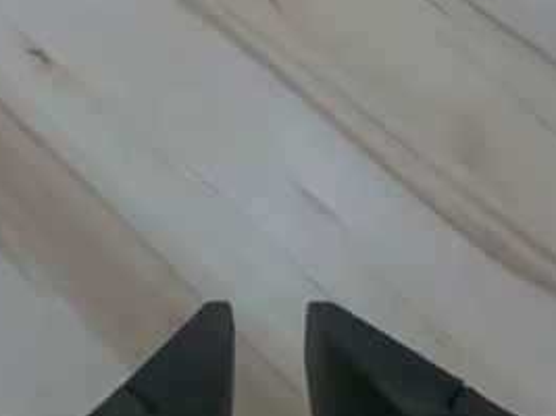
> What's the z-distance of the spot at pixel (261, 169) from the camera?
25 cm.
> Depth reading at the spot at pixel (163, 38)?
26 cm.
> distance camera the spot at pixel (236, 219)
24 cm.
